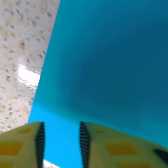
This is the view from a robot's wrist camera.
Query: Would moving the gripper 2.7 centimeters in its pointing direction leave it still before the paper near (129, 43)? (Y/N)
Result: N
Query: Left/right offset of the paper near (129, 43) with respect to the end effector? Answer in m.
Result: 0.033 meters to the right.
